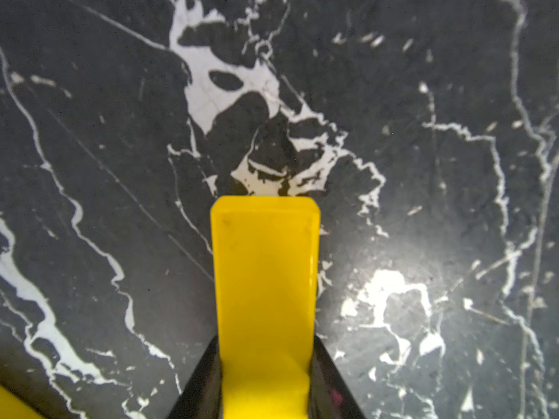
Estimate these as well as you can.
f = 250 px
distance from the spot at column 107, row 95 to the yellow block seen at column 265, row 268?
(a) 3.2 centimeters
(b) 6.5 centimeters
b
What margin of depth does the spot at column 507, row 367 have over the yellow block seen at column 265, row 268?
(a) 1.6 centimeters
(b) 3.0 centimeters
b
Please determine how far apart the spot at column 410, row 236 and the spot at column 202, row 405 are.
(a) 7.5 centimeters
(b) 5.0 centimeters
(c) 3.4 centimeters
a
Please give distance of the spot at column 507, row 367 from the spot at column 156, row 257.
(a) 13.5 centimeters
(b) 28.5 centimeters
a
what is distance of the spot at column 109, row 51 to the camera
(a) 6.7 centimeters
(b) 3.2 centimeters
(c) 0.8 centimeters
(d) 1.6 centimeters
a
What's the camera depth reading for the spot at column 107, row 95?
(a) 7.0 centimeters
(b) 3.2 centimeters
a
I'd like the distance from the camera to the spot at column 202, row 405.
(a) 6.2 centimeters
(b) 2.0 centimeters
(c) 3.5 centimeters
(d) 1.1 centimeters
a
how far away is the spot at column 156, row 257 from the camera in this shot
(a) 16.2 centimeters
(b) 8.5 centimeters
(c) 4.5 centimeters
b
